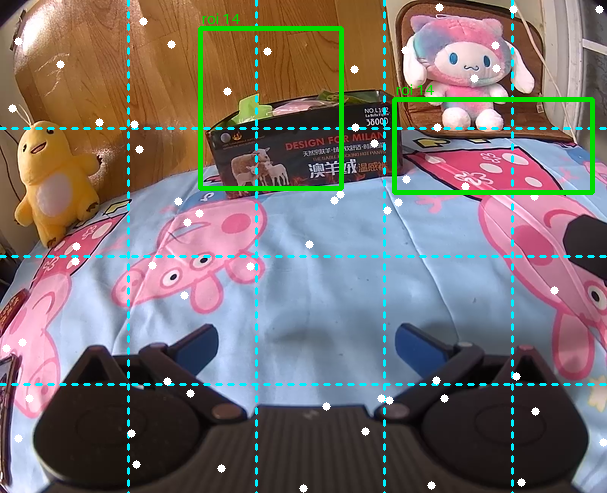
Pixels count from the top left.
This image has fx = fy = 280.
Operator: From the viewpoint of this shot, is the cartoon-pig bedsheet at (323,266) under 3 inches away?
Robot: no
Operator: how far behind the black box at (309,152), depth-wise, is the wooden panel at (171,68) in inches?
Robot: ~3.6 inches
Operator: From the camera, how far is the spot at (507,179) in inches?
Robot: ~10.0 inches
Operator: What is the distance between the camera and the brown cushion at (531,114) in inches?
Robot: ~16.1 inches
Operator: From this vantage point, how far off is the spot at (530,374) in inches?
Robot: ~2.6 inches
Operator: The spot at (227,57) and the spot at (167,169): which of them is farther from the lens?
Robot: the spot at (167,169)
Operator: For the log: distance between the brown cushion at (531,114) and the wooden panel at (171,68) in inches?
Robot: ~28.6 inches
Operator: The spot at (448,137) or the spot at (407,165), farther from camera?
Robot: the spot at (448,137)
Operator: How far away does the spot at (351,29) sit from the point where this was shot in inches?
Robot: ~13.8 inches
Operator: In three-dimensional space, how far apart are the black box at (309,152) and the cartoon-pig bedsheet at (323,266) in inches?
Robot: ~5.1 inches
